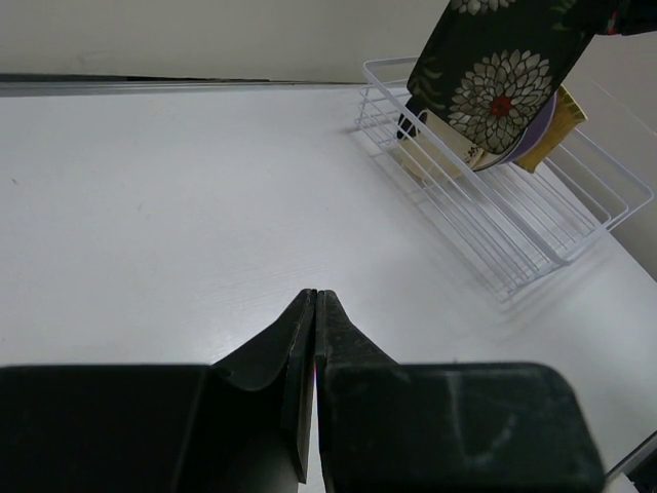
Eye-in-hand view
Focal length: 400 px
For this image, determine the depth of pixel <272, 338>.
9.5 cm.

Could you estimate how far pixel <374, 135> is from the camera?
69.4 cm.

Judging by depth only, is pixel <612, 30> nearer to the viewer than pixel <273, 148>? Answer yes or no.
Yes.

